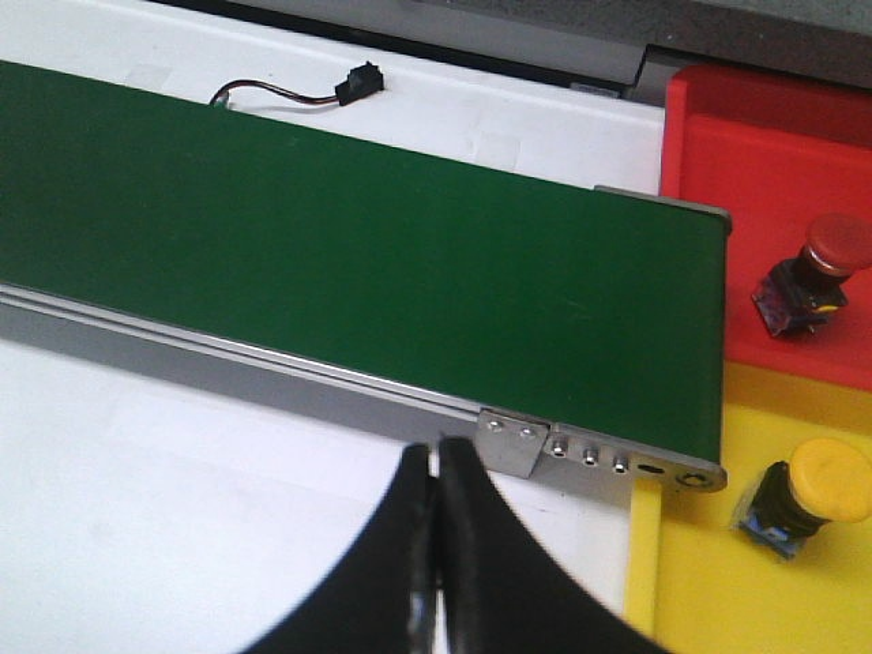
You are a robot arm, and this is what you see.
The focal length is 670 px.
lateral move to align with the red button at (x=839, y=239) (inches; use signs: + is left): -8.4
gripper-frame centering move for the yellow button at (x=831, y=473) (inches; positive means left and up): [-6.7, -3.9]
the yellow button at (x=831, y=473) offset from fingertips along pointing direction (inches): 6.1
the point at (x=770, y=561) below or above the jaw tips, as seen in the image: below
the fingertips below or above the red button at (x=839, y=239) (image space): below
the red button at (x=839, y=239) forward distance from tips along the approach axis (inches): 10.1
